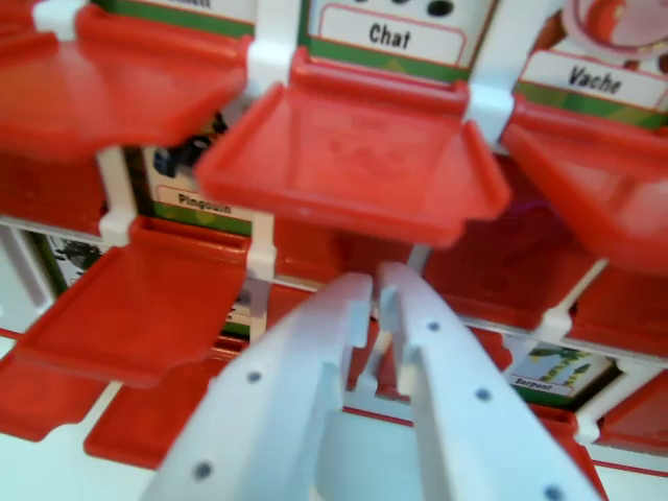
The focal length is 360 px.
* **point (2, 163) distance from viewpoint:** 7.0 centimetres
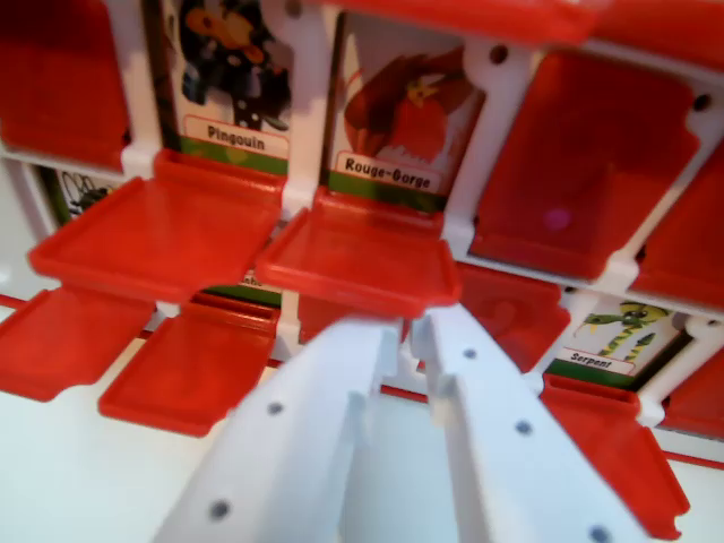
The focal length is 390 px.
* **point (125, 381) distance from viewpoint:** 8.1 centimetres
